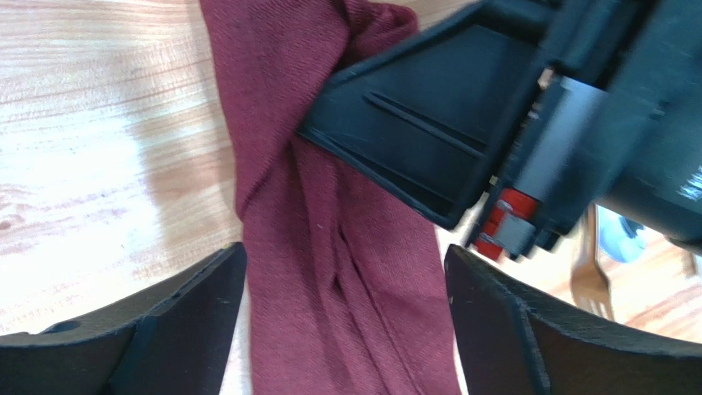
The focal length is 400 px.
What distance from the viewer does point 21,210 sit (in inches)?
5.87

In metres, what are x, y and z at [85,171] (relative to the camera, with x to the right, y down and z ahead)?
(-0.103, -0.010, 0.153)

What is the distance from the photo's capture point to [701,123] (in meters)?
0.090

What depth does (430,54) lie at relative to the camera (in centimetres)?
12.4

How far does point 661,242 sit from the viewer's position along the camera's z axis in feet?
0.908

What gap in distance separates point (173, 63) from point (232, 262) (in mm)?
82

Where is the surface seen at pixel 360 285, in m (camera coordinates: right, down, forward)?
(0.005, 0.044, 0.199)

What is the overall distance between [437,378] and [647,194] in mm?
156

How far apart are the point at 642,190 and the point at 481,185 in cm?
3.9

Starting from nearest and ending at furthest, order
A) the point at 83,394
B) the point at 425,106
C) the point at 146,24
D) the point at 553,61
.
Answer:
the point at 83,394, the point at 553,61, the point at 425,106, the point at 146,24

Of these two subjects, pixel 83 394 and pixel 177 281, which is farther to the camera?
pixel 177 281

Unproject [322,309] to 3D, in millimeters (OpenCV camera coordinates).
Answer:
(-14, 55, 195)

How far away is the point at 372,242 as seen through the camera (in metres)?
0.193

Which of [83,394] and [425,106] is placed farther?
[425,106]

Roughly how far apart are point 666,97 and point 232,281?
0.130 metres

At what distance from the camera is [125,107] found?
0.499 ft

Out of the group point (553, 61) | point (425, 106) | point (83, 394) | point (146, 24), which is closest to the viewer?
point (83, 394)

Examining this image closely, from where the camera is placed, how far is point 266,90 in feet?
0.495

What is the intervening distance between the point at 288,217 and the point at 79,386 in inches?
4.82

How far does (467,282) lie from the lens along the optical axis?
0.413 feet

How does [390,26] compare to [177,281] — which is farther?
[390,26]

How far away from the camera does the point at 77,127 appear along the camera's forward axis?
0.488ft

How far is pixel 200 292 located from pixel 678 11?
125 mm
